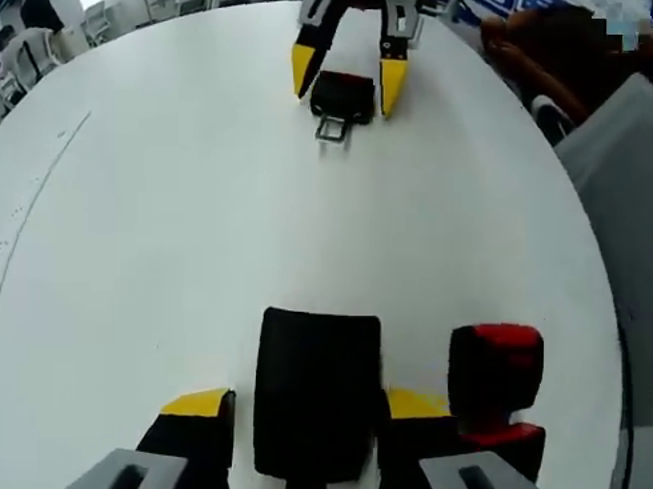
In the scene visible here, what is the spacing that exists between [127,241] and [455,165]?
0.246 meters

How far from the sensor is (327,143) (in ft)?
0.658

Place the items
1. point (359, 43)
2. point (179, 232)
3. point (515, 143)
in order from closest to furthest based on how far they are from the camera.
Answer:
point (179, 232) → point (515, 143) → point (359, 43)

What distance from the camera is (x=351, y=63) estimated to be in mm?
269

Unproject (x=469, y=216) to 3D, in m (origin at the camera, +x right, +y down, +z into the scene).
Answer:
(0.100, -0.020, 0.177)

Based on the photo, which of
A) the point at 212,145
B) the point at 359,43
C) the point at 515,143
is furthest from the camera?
the point at 359,43

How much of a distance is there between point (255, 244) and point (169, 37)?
0.475 metres

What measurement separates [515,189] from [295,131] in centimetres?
18.7

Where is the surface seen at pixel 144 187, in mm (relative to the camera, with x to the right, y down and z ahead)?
(-136, -45, 177)

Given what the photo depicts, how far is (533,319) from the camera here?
14.5 centimetres

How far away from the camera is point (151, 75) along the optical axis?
26.8 centimetres

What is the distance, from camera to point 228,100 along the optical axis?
0.745ft

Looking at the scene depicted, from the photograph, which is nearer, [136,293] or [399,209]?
[136,293]

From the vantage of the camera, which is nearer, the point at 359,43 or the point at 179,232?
the point at 179,232

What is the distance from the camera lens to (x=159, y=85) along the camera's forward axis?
0.250 metres

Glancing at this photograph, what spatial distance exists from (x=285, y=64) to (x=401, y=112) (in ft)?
0.464

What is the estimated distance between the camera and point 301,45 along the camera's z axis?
0.638 feet

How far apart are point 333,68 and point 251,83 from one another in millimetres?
89

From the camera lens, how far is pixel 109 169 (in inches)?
7.34

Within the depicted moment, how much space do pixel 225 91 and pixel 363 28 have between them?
0.262 m

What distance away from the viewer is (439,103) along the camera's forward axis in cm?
24.1

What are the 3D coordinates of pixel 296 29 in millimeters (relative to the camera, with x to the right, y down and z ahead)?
(-35, -316, 324)

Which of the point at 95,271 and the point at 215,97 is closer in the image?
the point at 95,271
